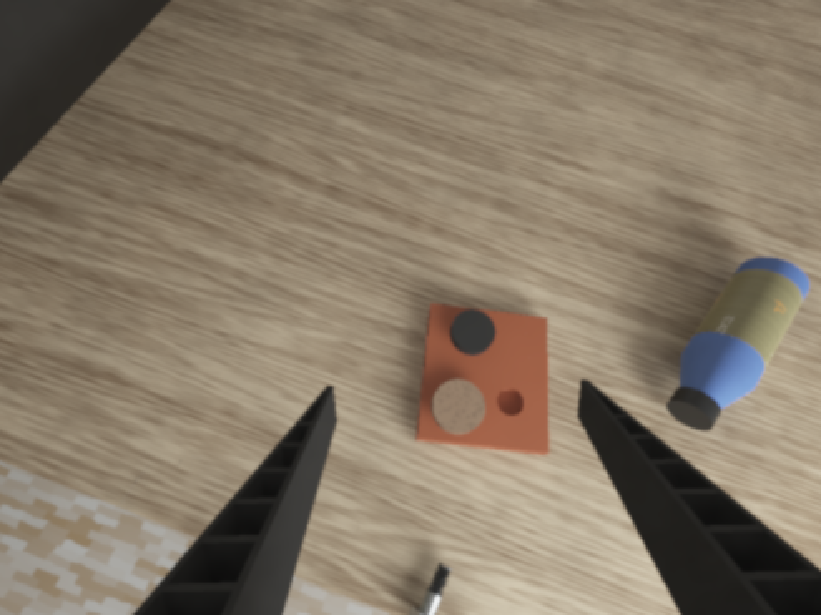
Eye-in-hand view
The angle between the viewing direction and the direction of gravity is 23°.
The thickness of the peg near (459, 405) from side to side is 36 mm.
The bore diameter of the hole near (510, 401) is 19 mm.
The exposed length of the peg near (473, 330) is 10 mm.
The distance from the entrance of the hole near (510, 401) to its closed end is 8 mm.
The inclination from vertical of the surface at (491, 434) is 90°.
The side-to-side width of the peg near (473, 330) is 32 mm.
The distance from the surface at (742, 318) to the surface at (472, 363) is 192 mm.
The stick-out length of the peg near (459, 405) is 8 mm.
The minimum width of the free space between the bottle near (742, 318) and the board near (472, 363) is 83 mm.
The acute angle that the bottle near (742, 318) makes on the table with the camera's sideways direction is 48°.
